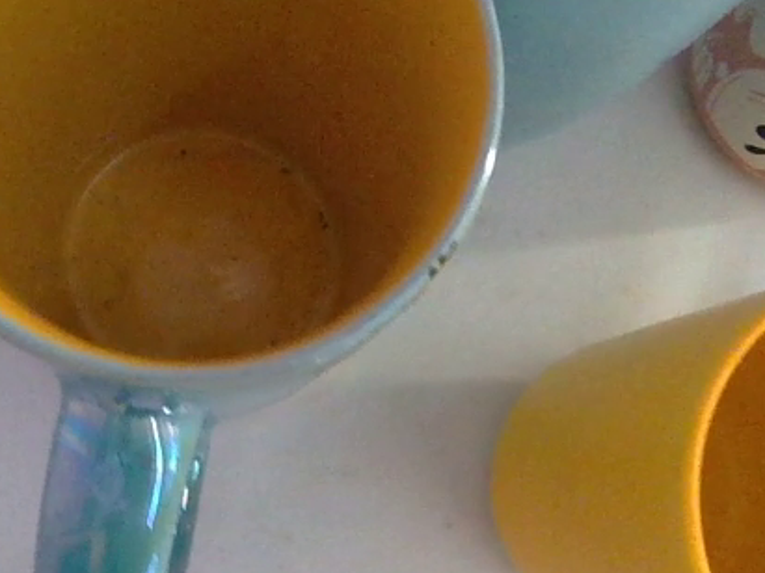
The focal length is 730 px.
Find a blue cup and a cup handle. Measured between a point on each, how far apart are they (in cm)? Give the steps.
Blue cup: pixel (185, 140), depth ~ 20.0 cm
Cup handle: pixel (120, 531), depth ~ 9.9 cm
Gap in the image plane ~ 8.4 cm
Depth gap = 20.0 - 9.9 = 10.1 cm
Distance = sqrt(gap in the image plane**2 + depth gap**2) = sqrt(8.4**2 + 10.1**2) = 13.1 cm
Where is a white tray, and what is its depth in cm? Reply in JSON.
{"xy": [352, 549], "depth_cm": 20.2}
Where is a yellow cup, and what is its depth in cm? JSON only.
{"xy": [743, 456], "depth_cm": 20.3}
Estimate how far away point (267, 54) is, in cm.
15.8
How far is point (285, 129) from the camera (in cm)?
18.8
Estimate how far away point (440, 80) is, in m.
0.11
